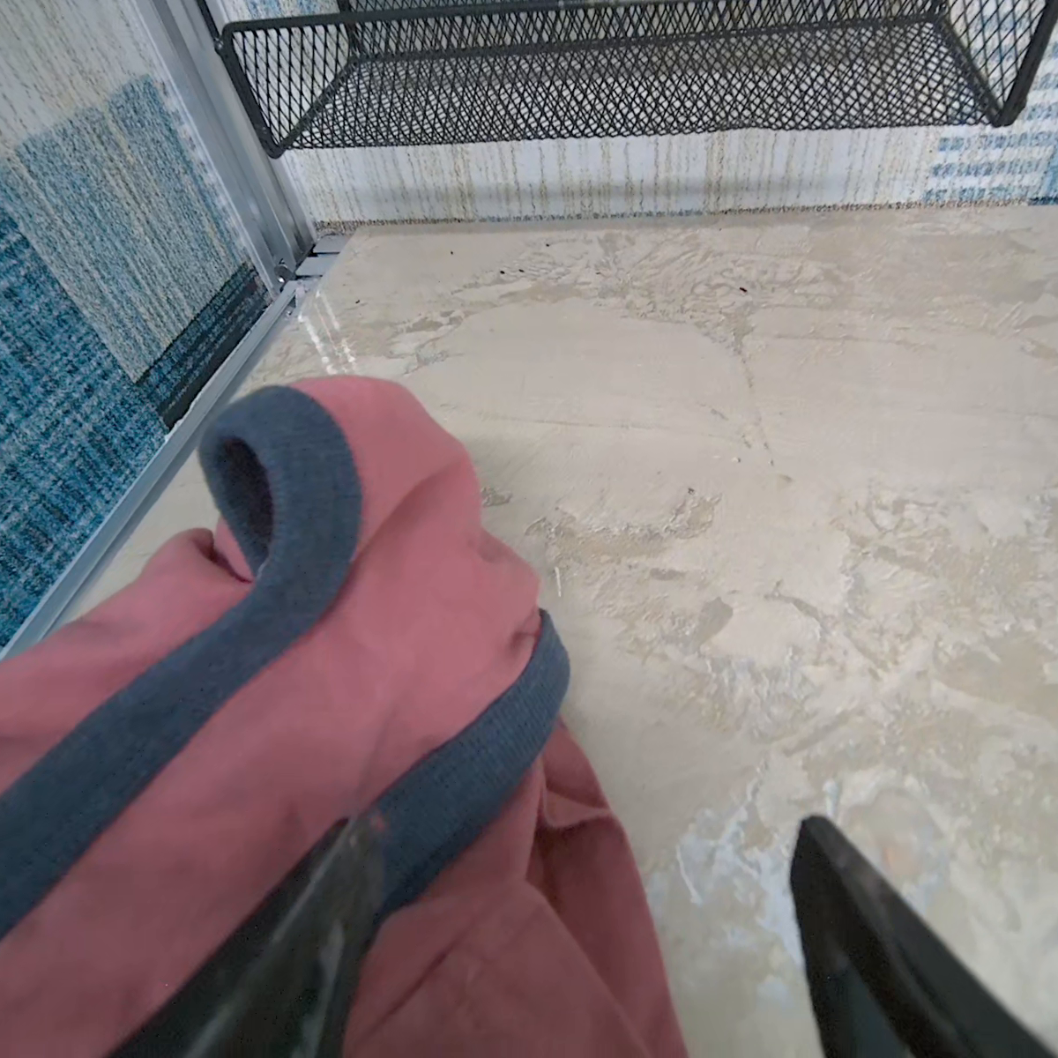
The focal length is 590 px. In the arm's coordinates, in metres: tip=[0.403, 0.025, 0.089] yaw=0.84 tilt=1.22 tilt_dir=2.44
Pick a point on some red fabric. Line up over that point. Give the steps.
Red fabric: pixel (133, 733)
Where the gripper would land: (597, 932)
Error right in the picture ≈ -0.079 m
Error up in the picture ≈ 0.019 m
Picture right, in the arm's axes = (cos(yaw), sin(yaw)) = (cos(0.84), sin(0.84)) = (0.667, 0.745)
Picture up, in the arm's axes = (-sin(yaw), cos(yaw)) = (-0.745, 0.667)
Move = error right × picture right + error up × picture up = -0.079 × (0.667, 0.745) + 0.019 × (-0.745, 0.667) = (-0.067, -0.046) m
Target = tip + move = (0.403, 0.025) + (-0.067, -0.046) = (0.336, -0.021) m
Length of the move = √((-0.067)² + (-0.046)²) = 0.081 m
Lined up already (within 0.02 m)? 0.081 ≥ 0.02, so no
